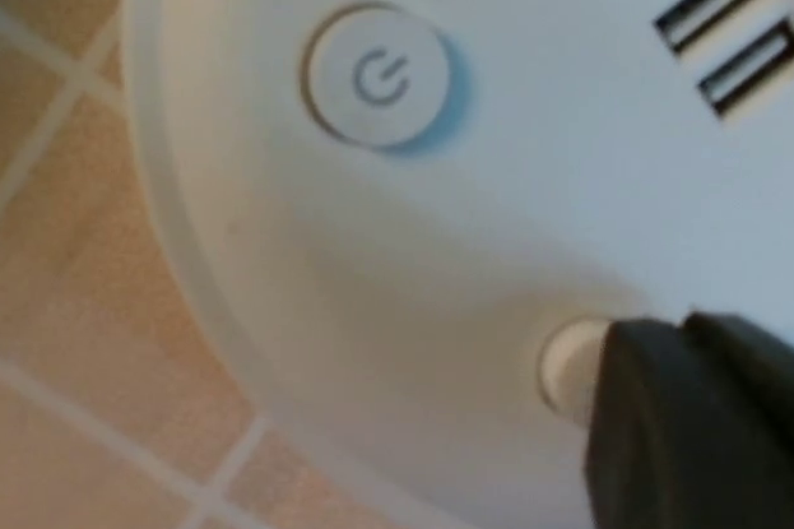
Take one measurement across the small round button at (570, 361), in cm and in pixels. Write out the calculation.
Physical size ~ 1.1 cm
Endpoints: (559, 414), (580, 320)
Size in pixels = sqrt((580 - 559)**2 + (414 - 320)**2) = 96 px
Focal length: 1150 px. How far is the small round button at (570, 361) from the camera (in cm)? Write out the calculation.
Depth = focal length * physical size / size in pixels = 1150 * 1.1 / 96 = 13.2 cm
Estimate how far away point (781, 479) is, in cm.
8.7
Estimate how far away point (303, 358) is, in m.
0.127
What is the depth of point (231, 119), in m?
0.122
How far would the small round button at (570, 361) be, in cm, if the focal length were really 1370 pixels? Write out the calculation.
Depth = focal length * physical size / size in pixels = 1370 * 1.1 / 96 = 15.7 cm
